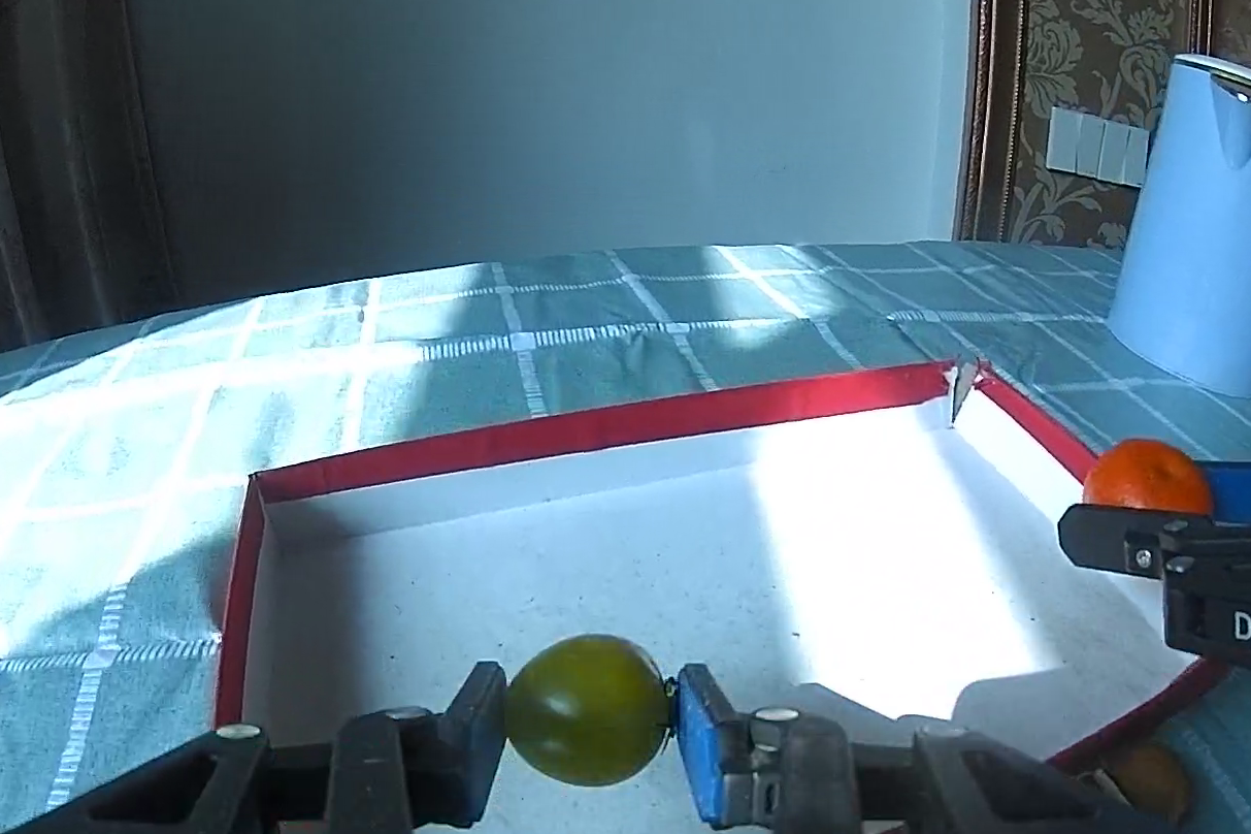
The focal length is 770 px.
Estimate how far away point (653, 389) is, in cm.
38.4
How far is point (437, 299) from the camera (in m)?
0.499
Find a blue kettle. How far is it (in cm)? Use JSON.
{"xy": [1215, 242], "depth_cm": 37.0}
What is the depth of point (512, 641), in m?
0.239
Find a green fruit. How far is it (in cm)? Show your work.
Position in the image: (591, 703)
Edges: (587, 635), (587, 786)
Span in the image = 786 - 635 = 151 px
Physical span: about 2.9 cm
Depth = focal length * physical span / span in the image = 770 * 2.9 / 151 = 14.8 cm
